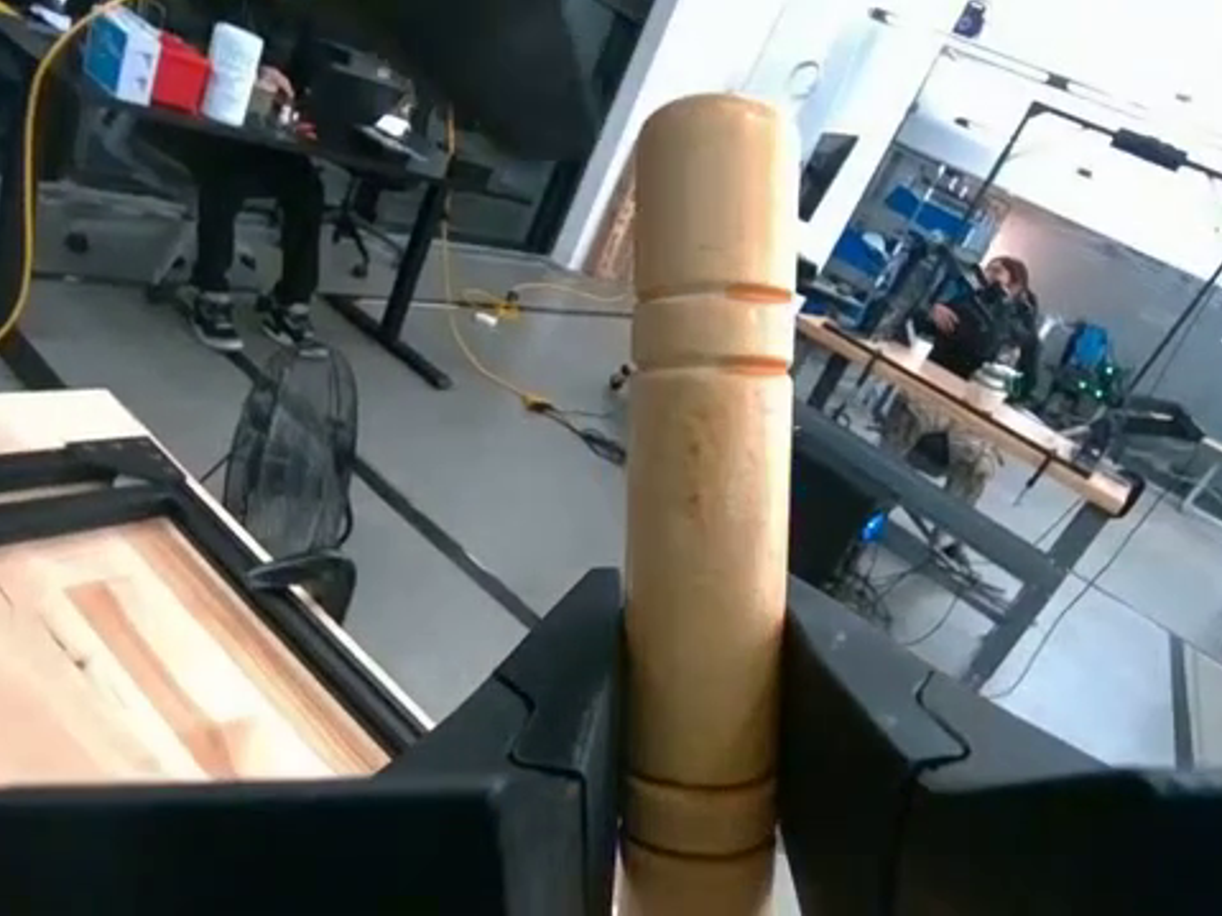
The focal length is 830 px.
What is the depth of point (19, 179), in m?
2.016
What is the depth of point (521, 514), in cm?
267.1
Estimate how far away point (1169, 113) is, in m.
4.161
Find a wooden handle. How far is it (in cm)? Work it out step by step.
Location: (713, 332)
Endpoints: (627, 504), (785, 508)
Size in pixels = sqrt((785 - 627)^2 + (508 - 504)^2) = 158 px
Real size ≈ 1.6 cm
Distance from the camera = focal length * real size / size in pixels = 830 * 1.6 / 158 = 8.4 cm
